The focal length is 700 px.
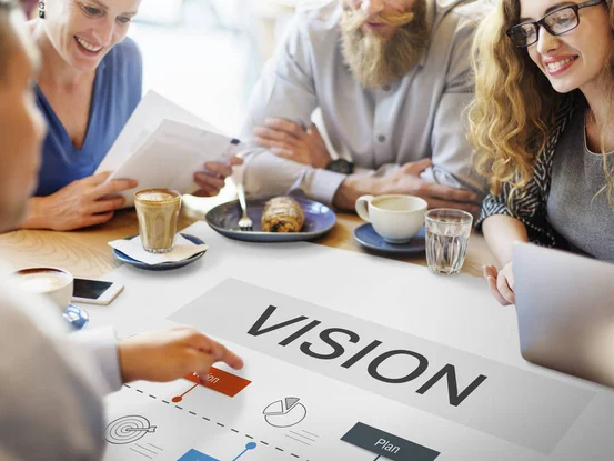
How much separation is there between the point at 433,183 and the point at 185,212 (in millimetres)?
617

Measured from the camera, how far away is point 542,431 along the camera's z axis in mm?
923

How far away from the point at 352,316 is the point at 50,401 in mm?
681

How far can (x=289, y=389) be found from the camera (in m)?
1.00

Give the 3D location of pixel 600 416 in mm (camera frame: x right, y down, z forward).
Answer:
(402, 254, 955)

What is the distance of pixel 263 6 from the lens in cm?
306

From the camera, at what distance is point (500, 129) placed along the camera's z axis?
61.1 inches

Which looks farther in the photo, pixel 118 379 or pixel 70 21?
pixel 70 21

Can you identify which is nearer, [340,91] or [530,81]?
[530,81]

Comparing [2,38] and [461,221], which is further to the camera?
[461,221]

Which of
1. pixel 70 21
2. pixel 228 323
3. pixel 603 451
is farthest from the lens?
pixel 70 21

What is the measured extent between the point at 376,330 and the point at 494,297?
10.3 inches

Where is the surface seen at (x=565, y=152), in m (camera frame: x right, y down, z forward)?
(0.56, -0.17, 1.52)

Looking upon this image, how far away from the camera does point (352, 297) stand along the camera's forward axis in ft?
4.20

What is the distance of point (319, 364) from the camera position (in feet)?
3.50

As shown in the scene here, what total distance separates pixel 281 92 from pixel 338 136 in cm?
23

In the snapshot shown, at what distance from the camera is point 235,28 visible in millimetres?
3260

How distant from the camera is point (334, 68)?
199 cm

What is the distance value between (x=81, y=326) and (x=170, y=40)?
2493mm

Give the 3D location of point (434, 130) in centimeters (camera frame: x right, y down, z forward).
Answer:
(34, -27, 188)

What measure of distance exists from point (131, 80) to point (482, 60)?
1009mm

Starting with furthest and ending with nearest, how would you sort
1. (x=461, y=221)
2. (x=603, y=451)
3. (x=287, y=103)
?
(x=287, y=103)
(x=461, y=221)
(x=603, y=451)

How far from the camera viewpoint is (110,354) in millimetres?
886
